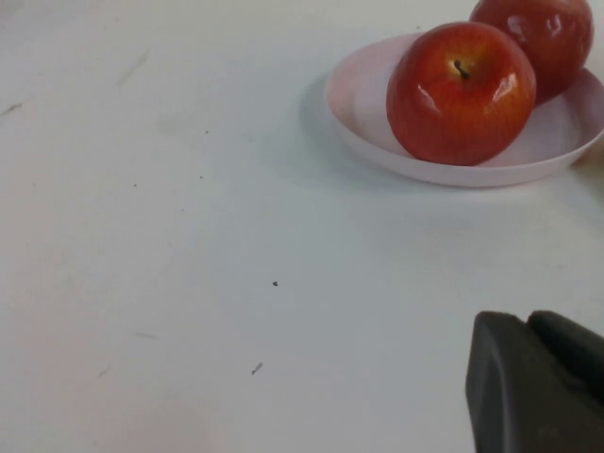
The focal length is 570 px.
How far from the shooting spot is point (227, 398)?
24.7 cm

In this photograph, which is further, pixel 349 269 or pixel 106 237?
pixel 106 237

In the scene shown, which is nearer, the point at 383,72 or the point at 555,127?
the point at 555,127

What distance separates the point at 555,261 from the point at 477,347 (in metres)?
0.21

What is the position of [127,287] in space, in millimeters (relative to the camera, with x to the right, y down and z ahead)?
(-90, 28, 301)

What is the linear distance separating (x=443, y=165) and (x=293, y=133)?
11.8cm

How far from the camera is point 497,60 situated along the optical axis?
0.30m

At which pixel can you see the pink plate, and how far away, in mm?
[528,155], 355 mm

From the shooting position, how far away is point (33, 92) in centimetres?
47.2

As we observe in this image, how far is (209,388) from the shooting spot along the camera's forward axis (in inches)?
9.92

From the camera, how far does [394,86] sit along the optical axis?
1.058ft

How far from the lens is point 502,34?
309mm

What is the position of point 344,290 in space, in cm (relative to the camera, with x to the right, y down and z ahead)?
(2.4, 2.8, 28.8)

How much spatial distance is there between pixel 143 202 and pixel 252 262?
9.2 cm

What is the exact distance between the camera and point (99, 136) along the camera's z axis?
16.38 inches

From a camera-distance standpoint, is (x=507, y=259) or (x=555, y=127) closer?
(x=507, y=259)

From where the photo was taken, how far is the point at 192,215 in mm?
342

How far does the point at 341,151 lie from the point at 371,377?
17.5 centimetres
